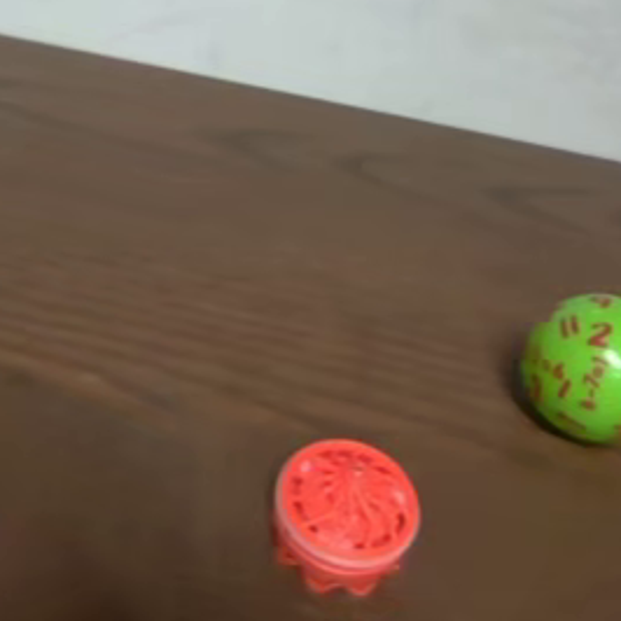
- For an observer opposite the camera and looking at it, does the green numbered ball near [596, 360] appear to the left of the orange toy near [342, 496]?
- Yes
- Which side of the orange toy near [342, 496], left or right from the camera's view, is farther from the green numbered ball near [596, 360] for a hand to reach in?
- Left
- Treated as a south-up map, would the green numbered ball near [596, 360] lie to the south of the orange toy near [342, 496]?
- Yes
